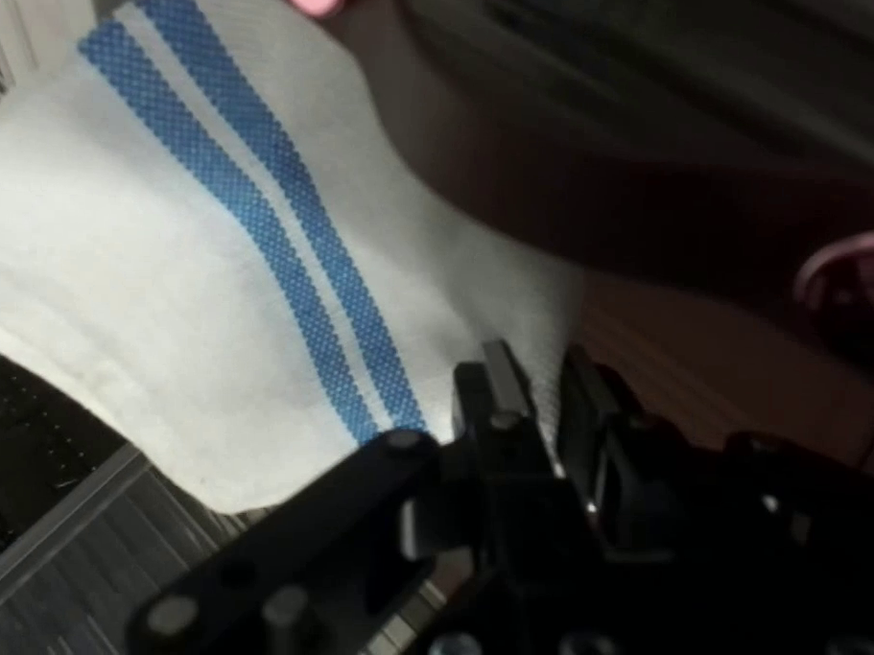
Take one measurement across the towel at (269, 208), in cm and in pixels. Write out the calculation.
True span ~ 11.5 cm
Endpoints: (132, 442), (356, 62)
Apparent span = sqrt((356 - 132)**2 + (442 - 62)**2) = 441 px
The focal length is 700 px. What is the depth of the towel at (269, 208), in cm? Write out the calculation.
Depth = focal length * true span / apparent span = 700 * 11.5 / 441 = 18.3 cm
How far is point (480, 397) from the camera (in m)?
0.150
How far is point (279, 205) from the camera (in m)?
0.175
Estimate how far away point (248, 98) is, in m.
0.166
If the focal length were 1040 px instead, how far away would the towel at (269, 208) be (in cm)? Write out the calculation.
Depth = focal length * true span / apparent span = 1040 * 11.5 / 441 = 27.1 cm
